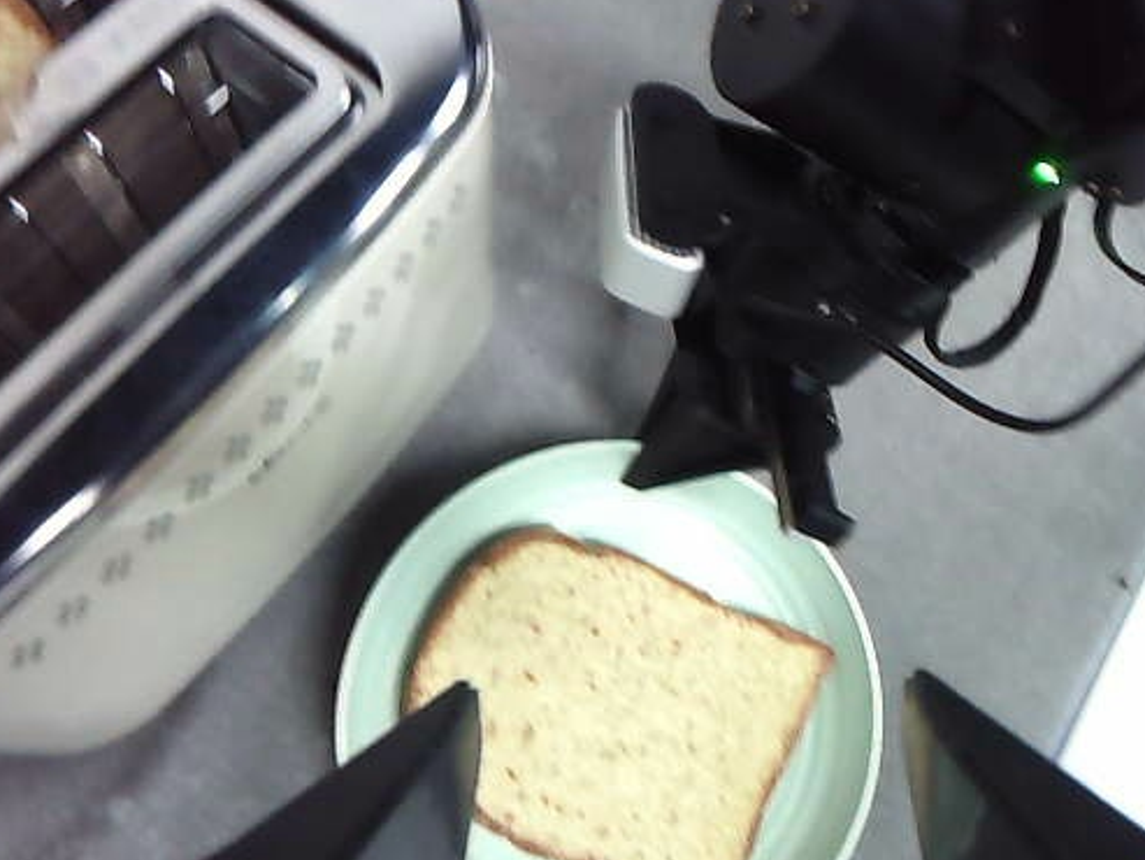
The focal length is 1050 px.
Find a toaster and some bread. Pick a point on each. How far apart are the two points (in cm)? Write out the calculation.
Toaster: pixel (217, 277), depth ≈ 25.1 cm
Bread: pixel (644, 705), depth ≈ 39.2 cm
Offset across the image ≈ 16.5 cm
Depth offset = 39.2 - 25.1 = 14.1 cm
Distance = sqrt(offset across the image^2 + depth offset^2) = sqrt(16.5^2 + 14.1^2) = 21.7 cm
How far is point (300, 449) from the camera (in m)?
0.314
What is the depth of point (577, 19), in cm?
51.3
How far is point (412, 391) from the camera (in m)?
0.381
